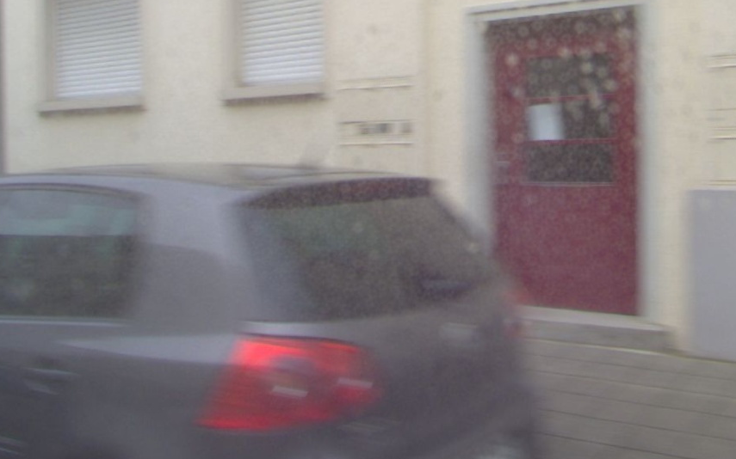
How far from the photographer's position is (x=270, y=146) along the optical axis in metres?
7.62

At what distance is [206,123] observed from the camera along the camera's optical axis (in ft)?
26.6

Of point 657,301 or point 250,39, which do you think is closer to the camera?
point 657,301

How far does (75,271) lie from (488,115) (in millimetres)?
4325

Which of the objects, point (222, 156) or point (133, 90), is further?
point (133, 90)

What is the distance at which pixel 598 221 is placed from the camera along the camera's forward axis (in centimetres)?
609

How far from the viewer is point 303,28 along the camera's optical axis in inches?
294

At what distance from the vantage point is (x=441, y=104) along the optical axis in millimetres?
6637

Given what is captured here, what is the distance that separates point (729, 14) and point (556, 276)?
2.22 metres

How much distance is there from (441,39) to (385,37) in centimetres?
47

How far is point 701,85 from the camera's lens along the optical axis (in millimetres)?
5338

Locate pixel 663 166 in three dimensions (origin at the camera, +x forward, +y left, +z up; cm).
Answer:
(560, -201, 41)

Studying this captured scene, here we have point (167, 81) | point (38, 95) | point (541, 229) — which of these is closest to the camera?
point (541, 229)

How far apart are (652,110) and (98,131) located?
19.4 ft

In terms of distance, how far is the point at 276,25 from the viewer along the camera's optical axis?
303 inches

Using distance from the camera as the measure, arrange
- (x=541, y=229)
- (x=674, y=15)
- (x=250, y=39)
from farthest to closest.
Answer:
1. (x=250, y=39)
2. (x=541, y=229)
3. (x=674, y=15)

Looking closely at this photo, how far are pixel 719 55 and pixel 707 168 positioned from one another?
2.31 feet

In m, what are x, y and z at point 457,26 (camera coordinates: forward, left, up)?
(6.48, -0.70, 1.53)

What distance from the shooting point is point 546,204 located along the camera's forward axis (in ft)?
20.8

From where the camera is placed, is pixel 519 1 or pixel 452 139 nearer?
pixel 519 1

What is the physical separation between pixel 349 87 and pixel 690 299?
3197 millimetres

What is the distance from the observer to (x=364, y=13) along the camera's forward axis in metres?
6.88

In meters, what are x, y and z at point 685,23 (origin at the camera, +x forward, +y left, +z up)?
(5.41, -2.12, 1.32)
